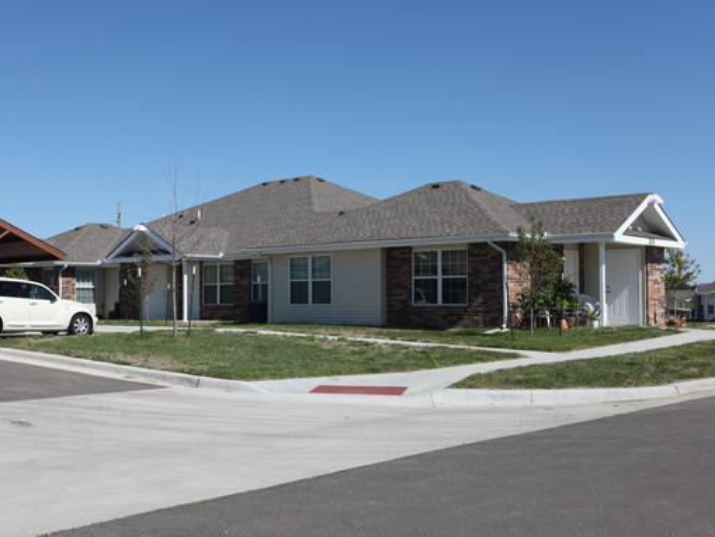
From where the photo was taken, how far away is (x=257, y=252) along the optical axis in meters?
26.0

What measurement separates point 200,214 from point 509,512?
93.0ft

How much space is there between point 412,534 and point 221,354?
1082 cm

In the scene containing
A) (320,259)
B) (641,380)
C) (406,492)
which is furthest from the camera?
(320,259)

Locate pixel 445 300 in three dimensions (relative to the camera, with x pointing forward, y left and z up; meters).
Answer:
(22.54, -2.64, -0.95)

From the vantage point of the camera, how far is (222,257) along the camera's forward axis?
90.4ft

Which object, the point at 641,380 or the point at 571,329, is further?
the point at 571,329

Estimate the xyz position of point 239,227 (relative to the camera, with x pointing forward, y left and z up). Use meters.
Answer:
(30.29, 4.80, 1.68)

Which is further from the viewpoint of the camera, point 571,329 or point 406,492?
point 571,329

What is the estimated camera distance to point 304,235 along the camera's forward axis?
1032 inches

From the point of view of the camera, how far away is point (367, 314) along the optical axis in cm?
2403

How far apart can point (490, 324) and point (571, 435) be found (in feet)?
44.3

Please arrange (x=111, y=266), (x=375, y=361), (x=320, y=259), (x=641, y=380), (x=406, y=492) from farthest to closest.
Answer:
(x=111, y=266) → (x=320, y=259) → (x=375, y=361) → (x=641, y=380) → (x=406, y=492)

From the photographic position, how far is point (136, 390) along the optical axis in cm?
1131

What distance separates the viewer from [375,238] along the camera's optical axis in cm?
2364

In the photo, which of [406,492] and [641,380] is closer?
[406,492]

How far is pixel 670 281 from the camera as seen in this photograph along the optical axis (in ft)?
167

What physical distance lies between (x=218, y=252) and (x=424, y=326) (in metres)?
9.16

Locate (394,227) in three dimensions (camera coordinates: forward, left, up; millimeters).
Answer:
(24165, -1169, 1331)

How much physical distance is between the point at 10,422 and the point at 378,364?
7039 millimetres

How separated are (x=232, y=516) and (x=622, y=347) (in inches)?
531

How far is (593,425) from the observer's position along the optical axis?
8.78 metres

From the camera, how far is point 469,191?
25480 mm
